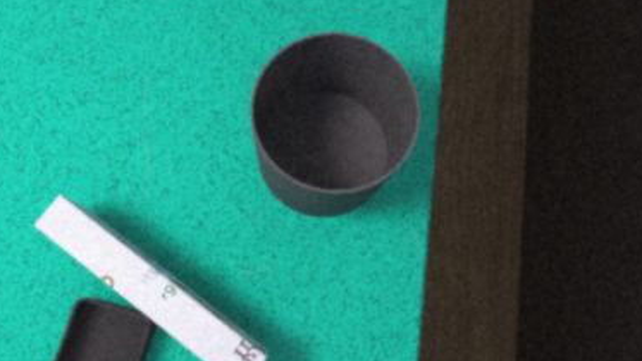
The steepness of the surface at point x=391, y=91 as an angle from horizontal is 90 deg.
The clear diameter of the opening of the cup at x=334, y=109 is 8 centimetres.
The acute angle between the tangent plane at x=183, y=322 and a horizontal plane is 0 deg.
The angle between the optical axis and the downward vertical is 13 deg.
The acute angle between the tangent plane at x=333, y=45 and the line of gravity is 0 deg.
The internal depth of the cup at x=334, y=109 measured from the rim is 8 centimetres.
